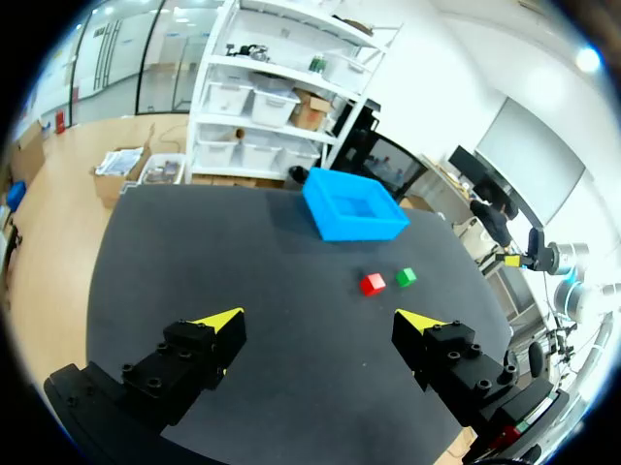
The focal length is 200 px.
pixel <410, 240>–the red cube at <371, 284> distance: 12 inches
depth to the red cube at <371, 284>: 14 inches
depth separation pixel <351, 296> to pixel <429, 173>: 98 inches
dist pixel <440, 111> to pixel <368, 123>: 53 inches
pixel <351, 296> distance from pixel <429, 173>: 127 inches
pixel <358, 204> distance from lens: 22 inches
